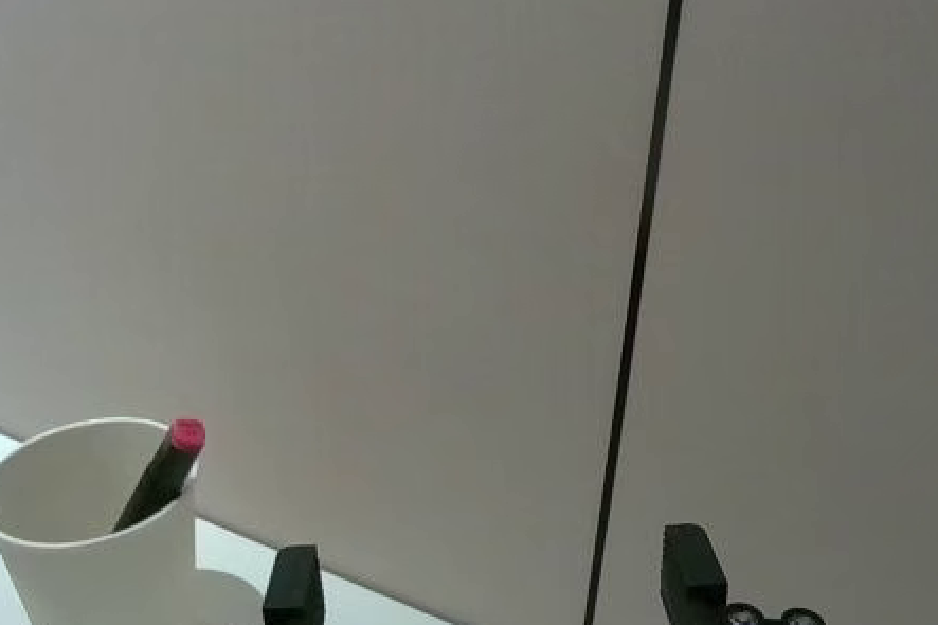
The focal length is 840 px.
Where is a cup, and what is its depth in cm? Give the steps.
Position in the image: (106, 598)
Edge pixels: (22, 603), (193, 519)
Size in pixels = sqrt((193 - 22)^2 + (603 - 519)^2) = 191 px
Real size: about 7.6 cm
Distance from the camera = focal length * real size / size in pixels = 840 * 7.6 / 191 = 33.4 cm
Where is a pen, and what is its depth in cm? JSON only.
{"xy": [164, 477], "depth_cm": 34.0}
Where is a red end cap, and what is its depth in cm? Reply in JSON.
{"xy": [187, 433], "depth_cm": 33.0}
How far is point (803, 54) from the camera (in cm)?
25.6
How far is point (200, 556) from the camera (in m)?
0.479
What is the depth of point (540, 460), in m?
0.366
